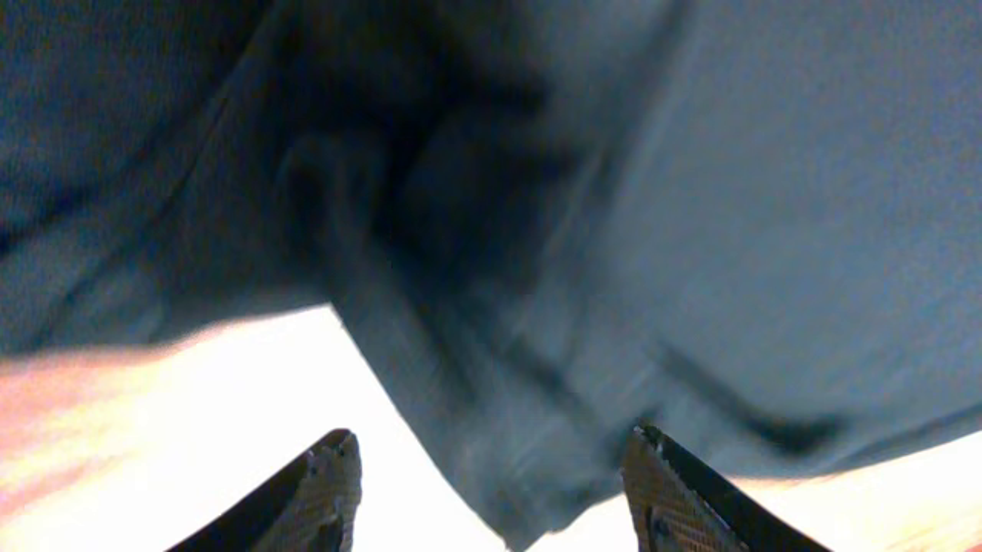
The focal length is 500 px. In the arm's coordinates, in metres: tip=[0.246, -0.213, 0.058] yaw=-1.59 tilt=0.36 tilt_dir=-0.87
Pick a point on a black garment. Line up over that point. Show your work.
Black garment: at (619, 204)
Where the gripper would land: (434, 338)
Gap right in the picture ~ 0.061 m
Gap up in the picture ~ 0.041 m
Picture right, in the arm's axes = (cos(yaw), sin(yaw)) = (cos(-1.59), sin(-1.59)) = (-0.019, -1.000)
Picture up, in the arm's axes = (-sin(yaw), cos(yaw)) = (1.000, -0.019)
Move = gap right * picture right + gap up * picture up = 0.061 * (-0.019, -1.000) + 0.041 * (1.000, -0.019) = (0.040, -0.062) m
Goal = tip + move = (0.246, -0.213) + (0.040, -0.062) = (0.286, -0.275) m
Distance to move = sqrt(0.040**2 + (-0.062)**2) = 0.074 m
Lined up before moving (within 0.02 m)? 0.074 >= 0.02, so no
